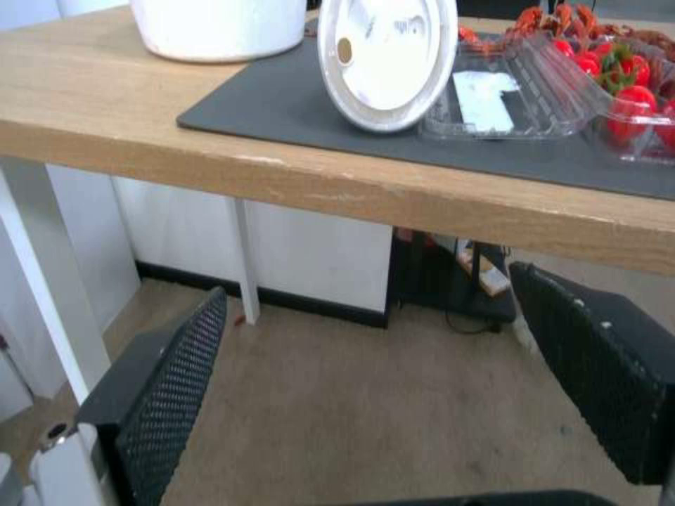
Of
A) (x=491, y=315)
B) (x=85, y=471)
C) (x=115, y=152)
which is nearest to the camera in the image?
(x=85, y=471)

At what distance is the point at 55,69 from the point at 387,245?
0.80 meters

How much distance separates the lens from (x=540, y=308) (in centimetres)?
10.3

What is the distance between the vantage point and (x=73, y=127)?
251 millimetres

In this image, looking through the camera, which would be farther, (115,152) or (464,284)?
(464,284)

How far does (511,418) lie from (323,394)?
0.53 metres

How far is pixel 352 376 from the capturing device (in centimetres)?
100.8

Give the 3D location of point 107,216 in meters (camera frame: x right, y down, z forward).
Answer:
(-0.706, -0.097, 1.053)

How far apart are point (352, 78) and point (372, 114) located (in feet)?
0.07

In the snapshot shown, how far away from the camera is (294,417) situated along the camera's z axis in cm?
91.9

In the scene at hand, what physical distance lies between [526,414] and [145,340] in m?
1.09

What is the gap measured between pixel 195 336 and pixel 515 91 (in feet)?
0.98

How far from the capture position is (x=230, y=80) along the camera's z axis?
0.33 meters

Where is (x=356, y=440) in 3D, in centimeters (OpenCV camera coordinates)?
(5.1, 35.3, 88.8)

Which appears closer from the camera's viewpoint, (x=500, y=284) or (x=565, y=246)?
(x=565, y=246)

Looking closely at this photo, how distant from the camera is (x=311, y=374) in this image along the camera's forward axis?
1.01 m

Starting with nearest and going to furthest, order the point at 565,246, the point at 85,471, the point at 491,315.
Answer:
1. the point at 85,471
2. the point at 565,246
3. the point at 491,315

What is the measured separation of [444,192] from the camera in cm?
19.8

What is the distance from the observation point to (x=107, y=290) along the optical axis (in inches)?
42.79

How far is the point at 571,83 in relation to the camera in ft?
0.81

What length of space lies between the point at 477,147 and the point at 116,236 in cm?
117.5

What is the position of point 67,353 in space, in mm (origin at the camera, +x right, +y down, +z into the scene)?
(-431, 113, 544)

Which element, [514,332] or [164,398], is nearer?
[164,398]
